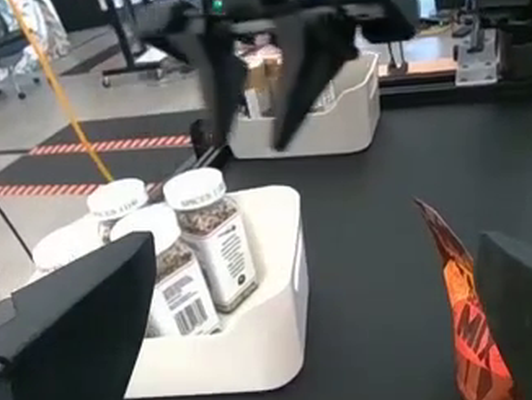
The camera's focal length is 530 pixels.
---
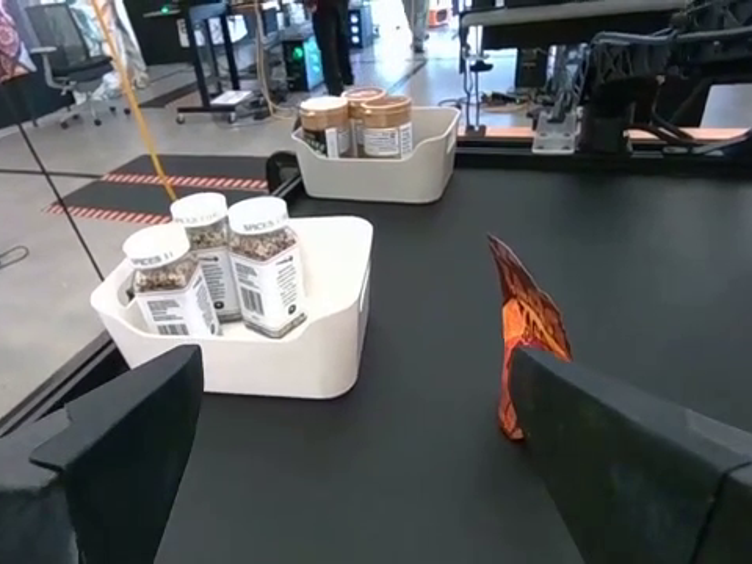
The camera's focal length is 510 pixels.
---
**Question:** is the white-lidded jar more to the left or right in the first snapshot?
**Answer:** Left.

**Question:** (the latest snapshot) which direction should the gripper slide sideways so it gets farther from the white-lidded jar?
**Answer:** Right.

